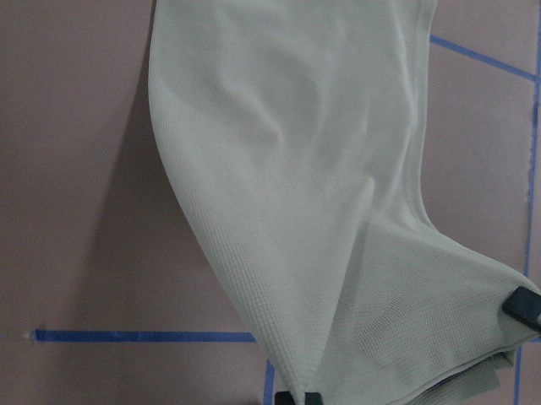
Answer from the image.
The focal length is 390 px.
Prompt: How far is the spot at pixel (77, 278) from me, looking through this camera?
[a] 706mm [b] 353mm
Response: [b] 353mm

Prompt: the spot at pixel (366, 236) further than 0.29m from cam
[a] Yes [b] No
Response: [a] Yes

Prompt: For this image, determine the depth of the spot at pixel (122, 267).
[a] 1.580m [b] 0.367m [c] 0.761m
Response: [b] 0.367m

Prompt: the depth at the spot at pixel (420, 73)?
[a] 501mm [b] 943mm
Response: [a] 501mm

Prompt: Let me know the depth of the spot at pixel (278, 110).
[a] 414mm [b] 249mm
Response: [a] 414mm

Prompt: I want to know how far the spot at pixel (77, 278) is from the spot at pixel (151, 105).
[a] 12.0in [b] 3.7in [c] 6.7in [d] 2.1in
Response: [c] 6.7in

